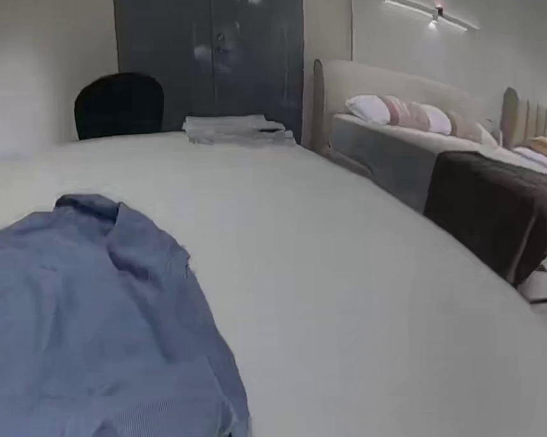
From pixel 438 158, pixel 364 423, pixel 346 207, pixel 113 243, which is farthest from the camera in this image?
pixel 438 158

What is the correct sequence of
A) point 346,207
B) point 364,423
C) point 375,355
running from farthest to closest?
point 346,207, point 375,355, point 364,423

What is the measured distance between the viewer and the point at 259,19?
2.69 meters

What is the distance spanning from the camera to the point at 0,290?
26.5cm

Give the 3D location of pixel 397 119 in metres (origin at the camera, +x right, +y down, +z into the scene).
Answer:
(0.930, -0.756, 2.613)

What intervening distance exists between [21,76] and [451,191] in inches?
111.08

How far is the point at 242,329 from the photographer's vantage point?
27.4 centimetres

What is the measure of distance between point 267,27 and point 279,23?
0.10 m

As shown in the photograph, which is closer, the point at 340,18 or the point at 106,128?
the point at 106,128

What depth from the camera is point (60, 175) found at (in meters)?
0.72

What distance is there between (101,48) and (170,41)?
513 mm

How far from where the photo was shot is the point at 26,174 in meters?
0.75

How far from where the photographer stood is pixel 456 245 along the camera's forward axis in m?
0.51

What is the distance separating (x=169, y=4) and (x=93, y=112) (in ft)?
4.24

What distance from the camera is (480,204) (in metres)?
1.42

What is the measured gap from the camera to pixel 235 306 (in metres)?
0.30

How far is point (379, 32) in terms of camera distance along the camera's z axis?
2971 mm

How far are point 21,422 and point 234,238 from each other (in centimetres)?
31.8

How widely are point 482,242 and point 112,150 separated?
1418 millimetres

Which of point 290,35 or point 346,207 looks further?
point 290,35

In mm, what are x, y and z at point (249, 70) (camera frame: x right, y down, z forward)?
(-134, -1189, 2823)

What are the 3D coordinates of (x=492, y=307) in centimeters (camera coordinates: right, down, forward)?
(25.4, 8.0, 36.6)

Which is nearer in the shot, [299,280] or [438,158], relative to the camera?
[299,280]
